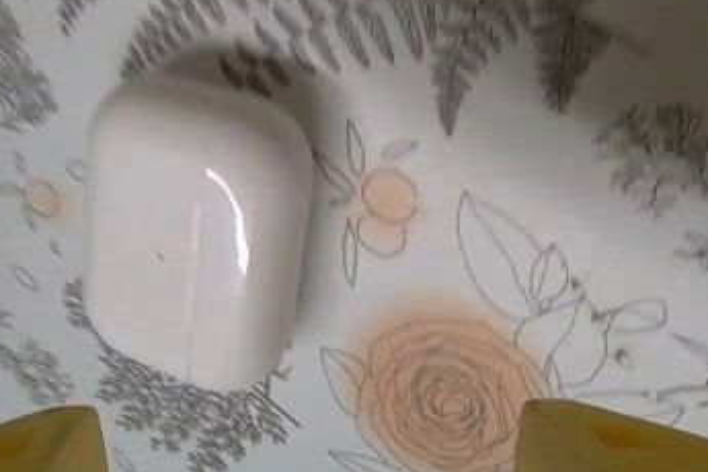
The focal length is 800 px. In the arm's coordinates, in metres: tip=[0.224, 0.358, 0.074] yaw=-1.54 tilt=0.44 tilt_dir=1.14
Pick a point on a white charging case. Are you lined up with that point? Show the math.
White charging case: pixel (200, 234)
Where the gripper would land: (437, 249)
Gap right in the image ≈ -0.038 m
Gap up in the image ≈ 0.005 m
Image right, in the arm's axes = (cos(yaw), sin(yaw)) = (cos(-1.54), sin(-1.54)) = (0.031, -1.000)
Image up, in the arm's axes = (-sin(yaw), cos(yaw)) = (1.000, 0.031)
Move = gap right × image right + gap up × image up = -0.038 × (0.031, -1.000) + 0.005 × (1.000, 0.031) = (0.004, 0.038) m
Target = tip + move = (0.224, 0.358) + (0.004, 0.038) = (0.228, 0.396) m
Distance to move = √(0.004² + 0.038²) = 0.038 m
Lined up (within 0.02 m)? 0.038 ≥ 0.02, so no
